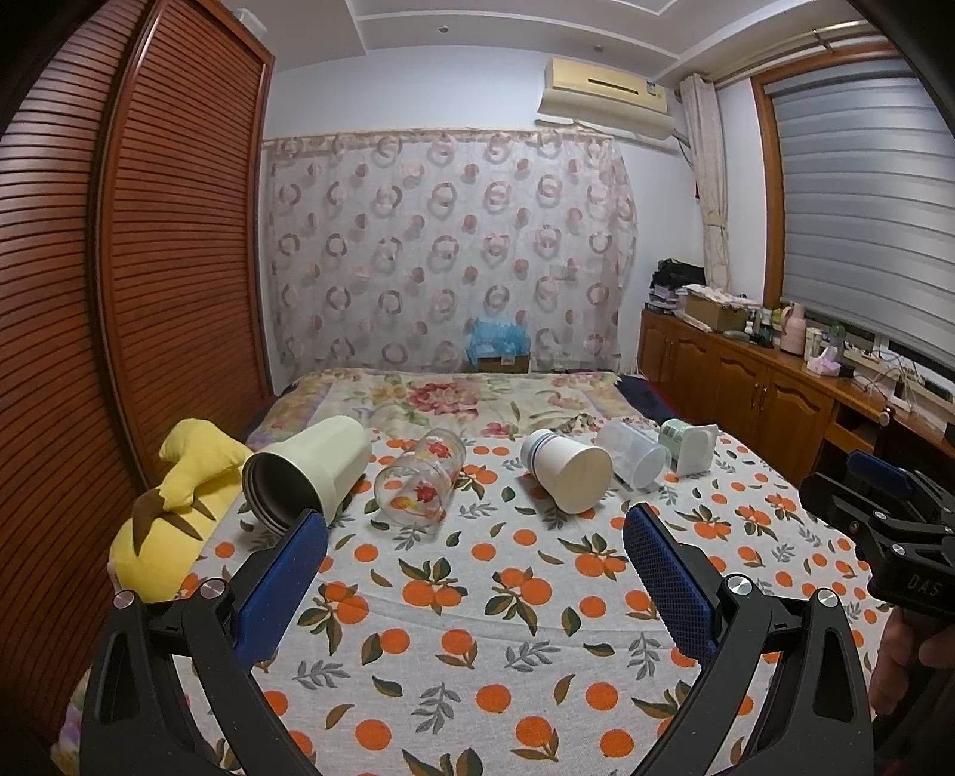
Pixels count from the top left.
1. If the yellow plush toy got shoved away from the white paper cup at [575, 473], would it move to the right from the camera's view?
No.
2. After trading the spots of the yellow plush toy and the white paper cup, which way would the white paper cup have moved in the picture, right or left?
Left.
